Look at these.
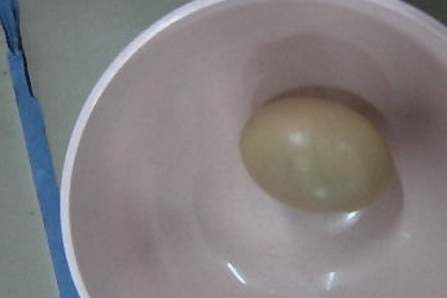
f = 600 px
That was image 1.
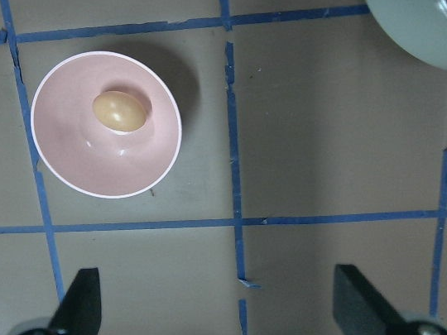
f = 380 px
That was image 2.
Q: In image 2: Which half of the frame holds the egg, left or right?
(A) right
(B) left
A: B
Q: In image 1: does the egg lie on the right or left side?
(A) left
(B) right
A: B
